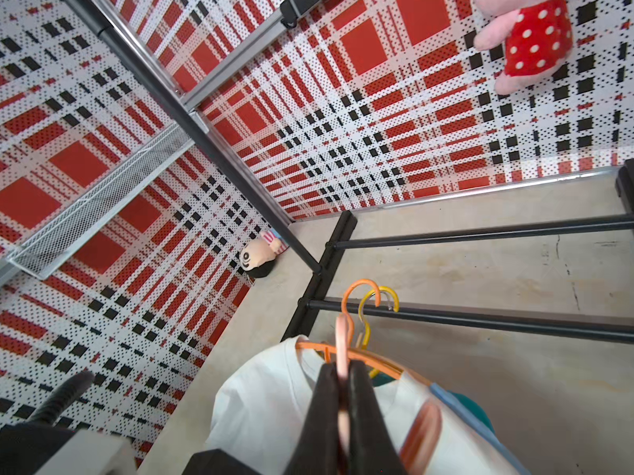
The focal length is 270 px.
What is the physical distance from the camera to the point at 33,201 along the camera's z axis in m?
0.575

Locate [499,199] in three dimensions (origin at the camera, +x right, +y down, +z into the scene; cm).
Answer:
(37.4, -7.3, 51.0)

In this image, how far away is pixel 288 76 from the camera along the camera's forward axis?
598 mm

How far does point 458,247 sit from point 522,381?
0.769ft

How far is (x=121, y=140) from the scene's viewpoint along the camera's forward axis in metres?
0.683

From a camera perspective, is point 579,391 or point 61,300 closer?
point 579,391

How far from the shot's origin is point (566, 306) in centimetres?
33.6

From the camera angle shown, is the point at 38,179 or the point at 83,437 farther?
the point at 38,179

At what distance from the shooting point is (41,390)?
0.570 meters

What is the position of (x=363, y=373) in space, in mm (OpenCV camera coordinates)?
(16, 41, 85)

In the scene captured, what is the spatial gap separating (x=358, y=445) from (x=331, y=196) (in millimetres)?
802

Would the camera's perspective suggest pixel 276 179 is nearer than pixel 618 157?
No

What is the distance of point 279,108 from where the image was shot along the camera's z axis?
0.674 metres

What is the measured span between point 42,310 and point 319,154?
0.670 meters

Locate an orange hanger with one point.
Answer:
(361, 281)

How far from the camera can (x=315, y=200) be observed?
895 mm

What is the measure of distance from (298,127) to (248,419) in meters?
0.595

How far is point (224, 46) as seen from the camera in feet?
1.993
